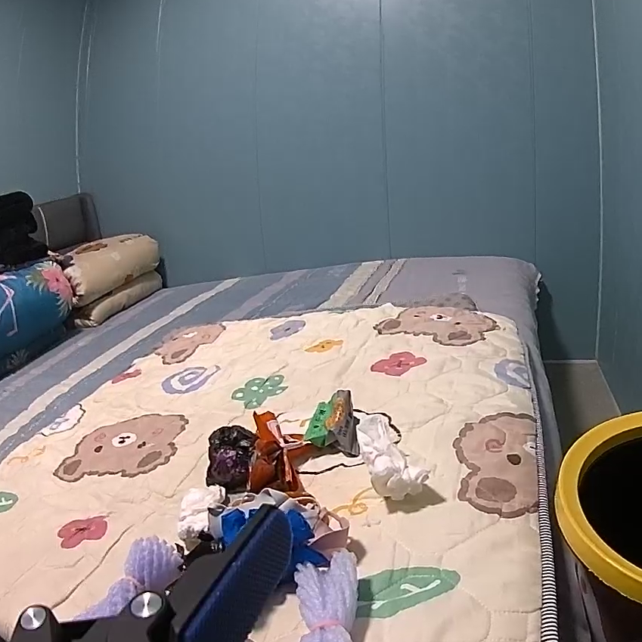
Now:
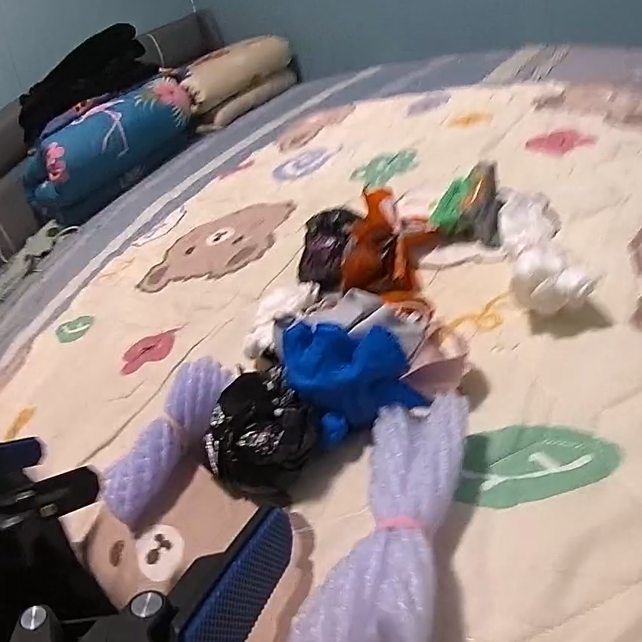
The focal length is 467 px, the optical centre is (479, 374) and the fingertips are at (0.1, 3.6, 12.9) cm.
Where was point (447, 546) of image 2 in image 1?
out of view
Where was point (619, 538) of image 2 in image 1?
[466, 620]
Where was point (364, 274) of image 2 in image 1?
[264, 478]
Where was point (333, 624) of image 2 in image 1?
out of view
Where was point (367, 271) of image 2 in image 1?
[265, 476]
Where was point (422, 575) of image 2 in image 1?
out of view
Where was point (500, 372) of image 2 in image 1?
[371, 540]
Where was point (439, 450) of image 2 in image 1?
[343, 582]
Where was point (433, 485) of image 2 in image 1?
[343, 601]
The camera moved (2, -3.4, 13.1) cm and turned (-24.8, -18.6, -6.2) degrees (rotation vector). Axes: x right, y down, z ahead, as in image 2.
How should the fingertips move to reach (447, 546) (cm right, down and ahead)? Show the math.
Same point in image 1: out of view, so can't triangulate
Estimated depth ~ 20.0 cm
Right of the camera ~ -1.4 cm
Down from the camera ~ 7.8 cm
Offset = (right, down, depth) - fingertips = (-1.4, 7.8, 20.0) - (0.1, 3.6, 12.9) = (-1.5, 4.2, 7.1) cm
Between the fingers? no
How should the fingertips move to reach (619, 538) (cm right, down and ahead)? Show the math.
Same point in image 1: (466, 620)
Lens distortion: too large to triangulate
Estimated depth ~ 18.6 cm
Right of the camera ~ 6.0 cm
Down from the camera ~ 7.1 cm
Offset = (right, down, depth) - fingertips = (6.0, 7.1, 18.6) - (0.1, 3.6, 12.9) = (5.9, 3.5, 5.7) cm
Between the fingers? no
